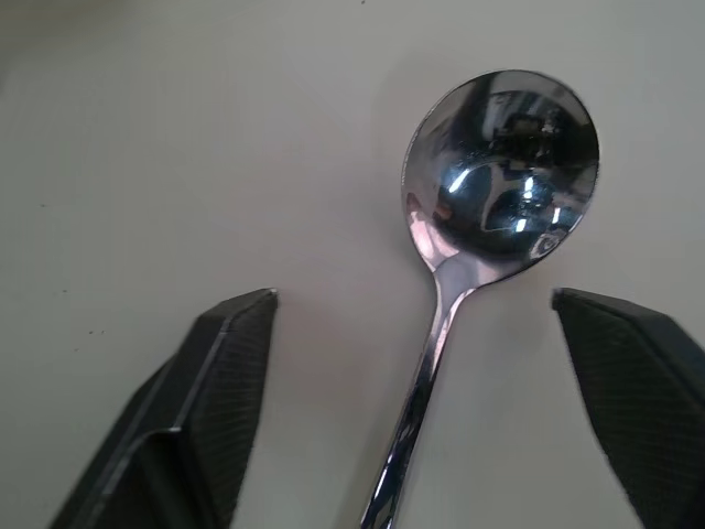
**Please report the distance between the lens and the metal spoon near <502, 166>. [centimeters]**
The depth is 10.4 centimeters.

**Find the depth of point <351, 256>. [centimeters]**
Estimated at 11.4 centimeters.

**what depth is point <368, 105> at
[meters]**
Depth: 0.123 meters.

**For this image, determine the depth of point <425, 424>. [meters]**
It's 0.100 meters away.

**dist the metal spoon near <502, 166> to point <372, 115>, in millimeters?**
About 40 millimeters apart.

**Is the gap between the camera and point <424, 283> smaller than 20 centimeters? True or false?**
True.

